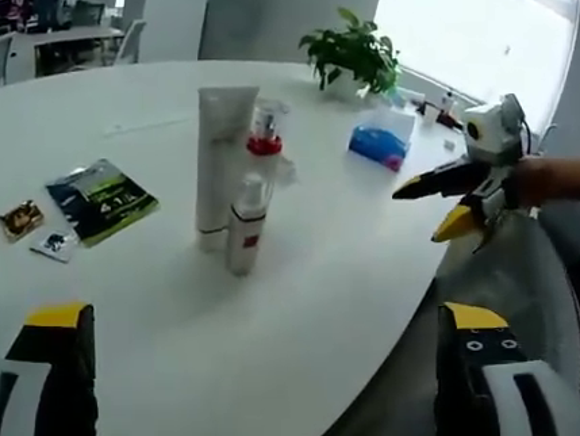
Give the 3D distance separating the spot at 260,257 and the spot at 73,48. 3.530 meters.
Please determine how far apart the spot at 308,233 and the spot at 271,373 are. 0.202 meters.
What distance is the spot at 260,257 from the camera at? 0.335 meters.
